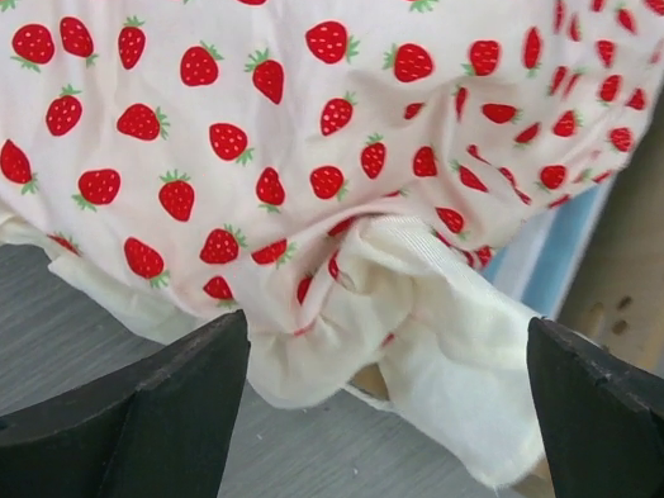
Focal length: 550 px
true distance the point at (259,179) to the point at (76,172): 0.071m
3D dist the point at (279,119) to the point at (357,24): 0.050m
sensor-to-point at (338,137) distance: 0.237m
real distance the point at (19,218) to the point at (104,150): 0.047m
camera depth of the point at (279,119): 0.233m
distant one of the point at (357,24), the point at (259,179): the point at (259,179)
